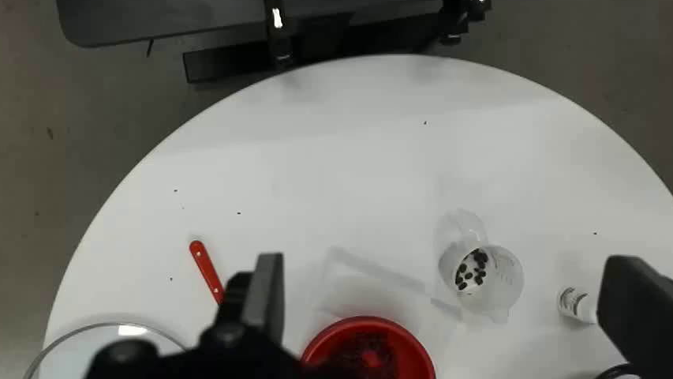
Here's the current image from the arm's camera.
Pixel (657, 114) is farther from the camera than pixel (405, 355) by 79.4 cm.
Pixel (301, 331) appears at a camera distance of 73.5 cm.
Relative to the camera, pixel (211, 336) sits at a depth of 11.2 cm.
